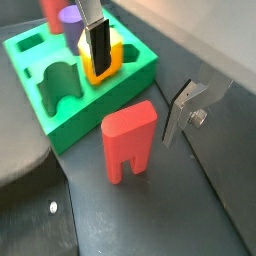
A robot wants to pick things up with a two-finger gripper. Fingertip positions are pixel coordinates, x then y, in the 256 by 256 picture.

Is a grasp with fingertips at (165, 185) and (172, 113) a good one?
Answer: No

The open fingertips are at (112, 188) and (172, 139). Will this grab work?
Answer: No

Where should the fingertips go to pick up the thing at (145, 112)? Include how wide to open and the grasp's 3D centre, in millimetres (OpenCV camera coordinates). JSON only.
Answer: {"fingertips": [[97, 147], [156, 128]], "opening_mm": 78, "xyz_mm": [4, 9, 198]}

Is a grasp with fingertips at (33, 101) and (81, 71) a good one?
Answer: Yes

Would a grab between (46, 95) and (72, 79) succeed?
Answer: No

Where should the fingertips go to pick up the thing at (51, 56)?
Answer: [[35, 99], [79, 71]]

